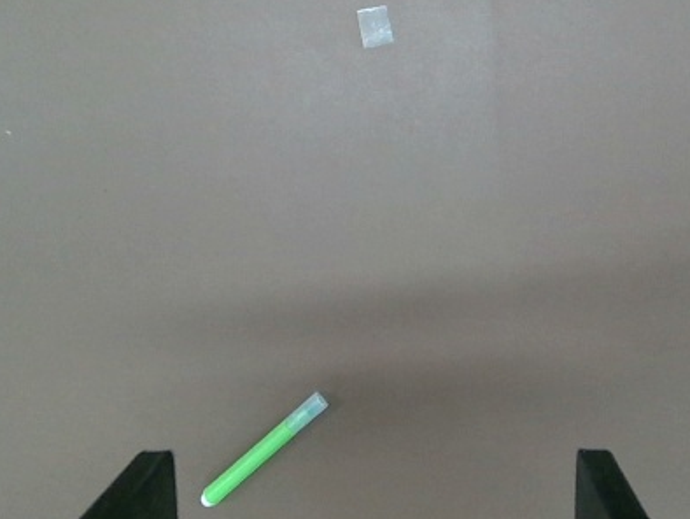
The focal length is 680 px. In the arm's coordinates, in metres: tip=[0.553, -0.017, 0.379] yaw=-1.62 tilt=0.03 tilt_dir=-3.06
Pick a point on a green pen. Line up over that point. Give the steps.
Green pen: at (307, 411)
Where the gripper would land: (406, 230)
Gap right in the image ≈ -0.084 m
Gap up in the image ≈ -0.147 m
Image right, in the arm's axes = (cos(yaw), sin(yaw)) = (cos(-1.62), sin(-1.62)) = (-0.049, -0.999)
Image up, in the arm's axes = (-sin(yaw), cos(yaw)) = (0.999, -0.049)
Move = gap right × image right + gap up × image up = -0.084 × (-0.049, -0.999) + (-0.147) × (0.999, -0.049) = (-0.143, 0.091) m
New position = tip + move = (0.553, -0.017) + (-0.143, 0.091) = (0.410, 0.074) m
Distance to move = √((-0.143)² + 0.091²) = 0.169 m
Lined up already (within 0.02 m)? 0.169 ≥ 0.02, so no
